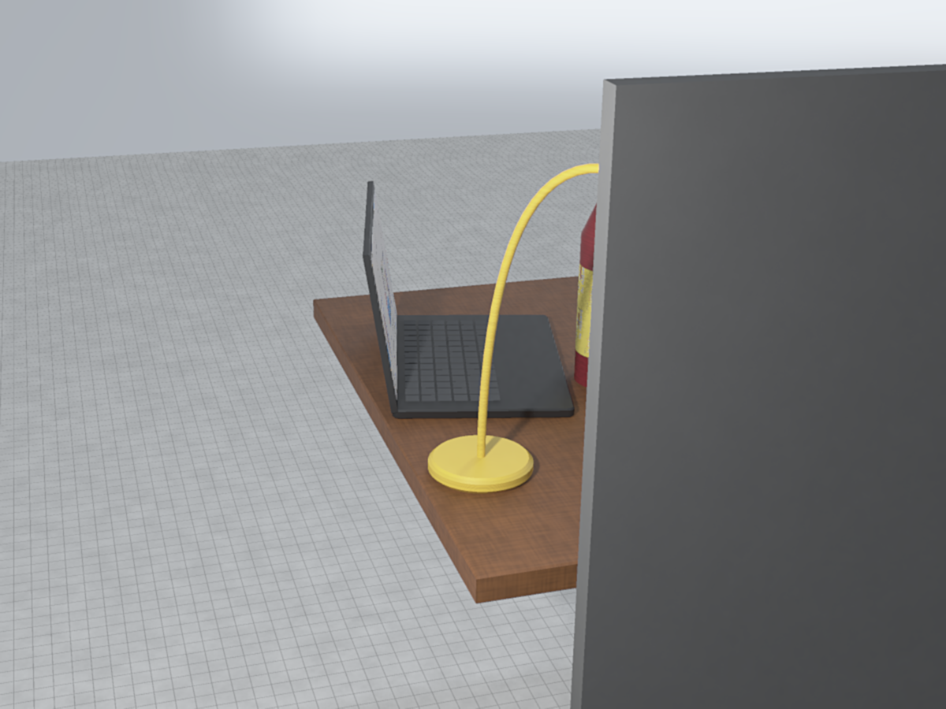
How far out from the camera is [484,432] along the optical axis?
1429 millimetres

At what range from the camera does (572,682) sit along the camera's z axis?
0.992 m

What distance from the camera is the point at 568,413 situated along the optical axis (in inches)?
62.06

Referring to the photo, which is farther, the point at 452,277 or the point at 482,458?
the point at 452,277

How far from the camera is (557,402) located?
1591mm

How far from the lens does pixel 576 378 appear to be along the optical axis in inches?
65.94

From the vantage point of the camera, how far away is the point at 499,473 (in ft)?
4.616

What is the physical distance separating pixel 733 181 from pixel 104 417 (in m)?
2.694

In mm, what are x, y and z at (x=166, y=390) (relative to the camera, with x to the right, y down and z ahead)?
(-783, 92, 3473)

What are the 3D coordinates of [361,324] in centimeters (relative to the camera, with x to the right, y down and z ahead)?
(-15.2, -4.0, 184.6)

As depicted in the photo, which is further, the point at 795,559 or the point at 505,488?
the point at 505,488

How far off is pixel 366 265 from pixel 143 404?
203.6cm

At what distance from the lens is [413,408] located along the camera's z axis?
1.568 m

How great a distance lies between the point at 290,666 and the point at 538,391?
0.996 m

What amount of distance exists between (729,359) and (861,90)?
192 millimetres

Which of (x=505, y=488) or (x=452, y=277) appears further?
(x=452, y=277)

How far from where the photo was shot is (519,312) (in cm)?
190.1

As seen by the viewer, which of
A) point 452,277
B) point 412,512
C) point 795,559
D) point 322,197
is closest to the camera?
point 795,559

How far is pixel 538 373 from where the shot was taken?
1.671m

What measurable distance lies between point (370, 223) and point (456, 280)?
2699 mm

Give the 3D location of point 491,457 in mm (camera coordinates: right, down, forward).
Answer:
(20, 109, 1442)

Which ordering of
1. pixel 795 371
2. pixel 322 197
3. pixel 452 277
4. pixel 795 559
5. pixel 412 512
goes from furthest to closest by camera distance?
1. pixel 322 197
2. pixel 452 277
3. pixel 412 512
4. pixel 795 559
5. pixel 795 371

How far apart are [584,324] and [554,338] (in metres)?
0.177
